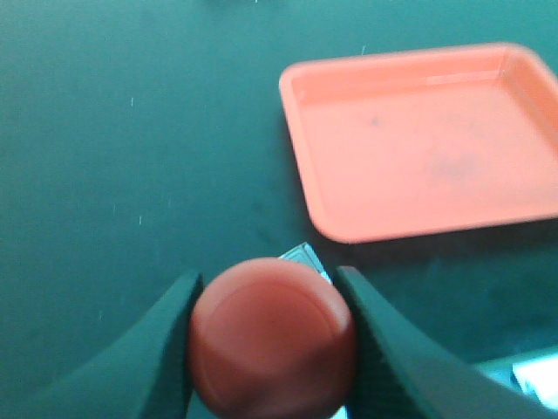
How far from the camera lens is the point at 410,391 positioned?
67 mm

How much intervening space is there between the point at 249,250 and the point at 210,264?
4.0 cm

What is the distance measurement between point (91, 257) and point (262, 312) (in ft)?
1.193

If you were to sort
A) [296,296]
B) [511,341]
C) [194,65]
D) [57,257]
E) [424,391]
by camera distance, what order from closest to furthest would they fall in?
[424,391] < [296,296] < [511,341] < [57,257] < [194,65]

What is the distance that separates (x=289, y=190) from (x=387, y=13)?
397 millimetres

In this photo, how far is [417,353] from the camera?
0.259ft

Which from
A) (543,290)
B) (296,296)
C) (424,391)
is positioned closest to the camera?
(424,391)

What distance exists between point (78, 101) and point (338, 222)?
1.226 feet

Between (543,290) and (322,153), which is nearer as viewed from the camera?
(543,290)

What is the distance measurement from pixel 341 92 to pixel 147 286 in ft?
1.119

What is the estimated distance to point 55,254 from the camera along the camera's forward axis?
42.0cm

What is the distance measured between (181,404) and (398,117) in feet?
1.613

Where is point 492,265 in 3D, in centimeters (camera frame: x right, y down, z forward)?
(20.6, 6.9, 40.5)

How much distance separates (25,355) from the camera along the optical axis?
361 mm

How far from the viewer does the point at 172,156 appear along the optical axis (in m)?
0.500

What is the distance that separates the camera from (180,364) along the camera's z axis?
0.305 ft

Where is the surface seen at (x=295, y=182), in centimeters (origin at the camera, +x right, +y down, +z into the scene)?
(2.7, -1.1, 47.2)

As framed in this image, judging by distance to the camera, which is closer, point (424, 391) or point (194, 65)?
point (424, 391)

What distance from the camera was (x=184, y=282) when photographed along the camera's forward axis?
0.364ft

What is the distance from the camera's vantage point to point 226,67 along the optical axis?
60.7 cm

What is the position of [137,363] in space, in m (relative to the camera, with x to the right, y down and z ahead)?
(-0.023, 0.030, 0.076)

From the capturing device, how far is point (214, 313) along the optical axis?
0.100 meters

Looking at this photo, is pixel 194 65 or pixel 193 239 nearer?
pixel 193 239
